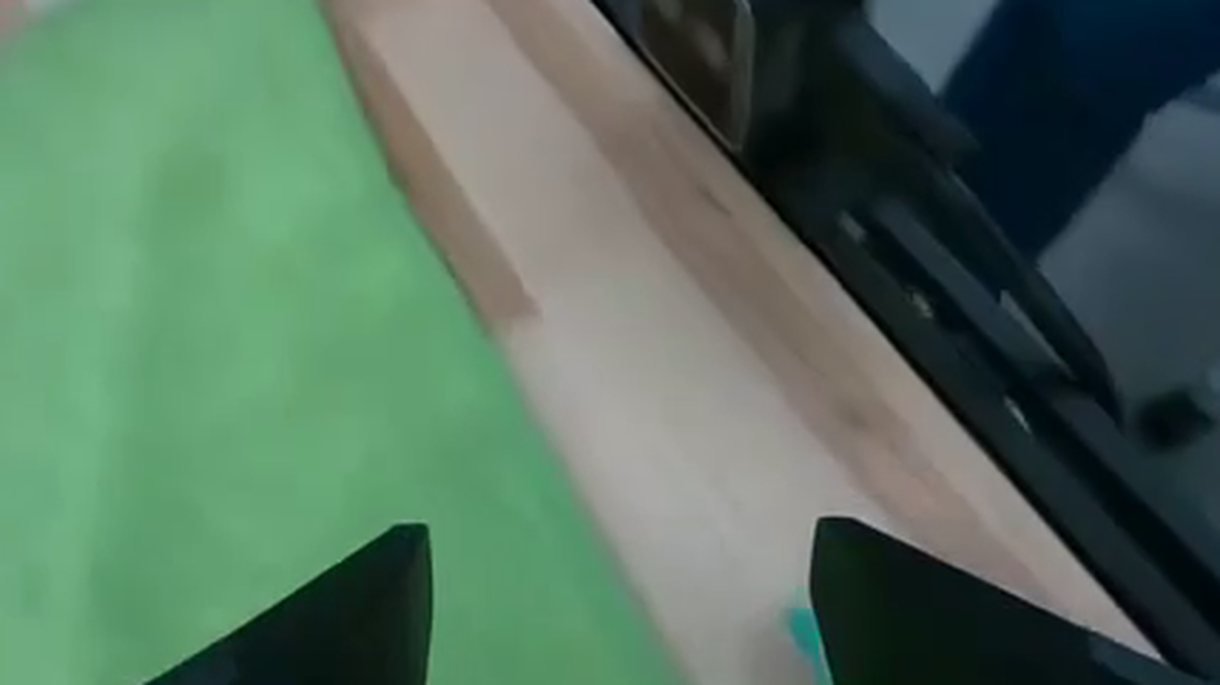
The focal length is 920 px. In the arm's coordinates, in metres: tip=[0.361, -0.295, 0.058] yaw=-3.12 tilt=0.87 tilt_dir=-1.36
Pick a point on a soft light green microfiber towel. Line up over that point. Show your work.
Soft light green microfiber towel: pixel (63, 365)
Going straight down, the gripper lands at: (667, 676)
Offset right in the image ~ -0.145 m
Offset up in the image ~ 0.082 m
Image right, in the arm's axes = (cos(yaw), sin(yaw)) = (cos(-3.12), sin(-3.12)) = (-1.000, -0.022)
Image up, in the arm's axes = (-sin(yaw), cos(yaw)) = (0.022, -1.000)
Move = offset right * image right + offset up * image up = -0.145 * (-1.000, -0.022) + 0.082 * (0.022, -1.000) = (0.147, -0.079) m
Goal = tip + move = (0.361, -0.295) + (0.147, -0.079) = (0.508, -0.374) m
Distance to move = sqrt(0.147**2 + (-0.079)**2) = 0.167 m
Lined up to begin with (within 0.02 m)? 0.167 >= 0.02, so no
